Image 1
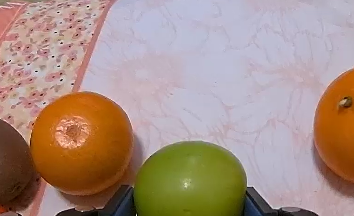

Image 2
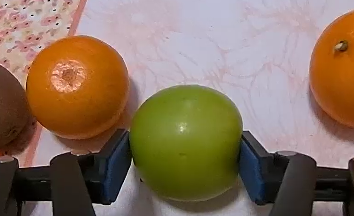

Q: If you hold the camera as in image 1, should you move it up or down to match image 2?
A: down
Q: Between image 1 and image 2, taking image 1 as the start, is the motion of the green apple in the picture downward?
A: no
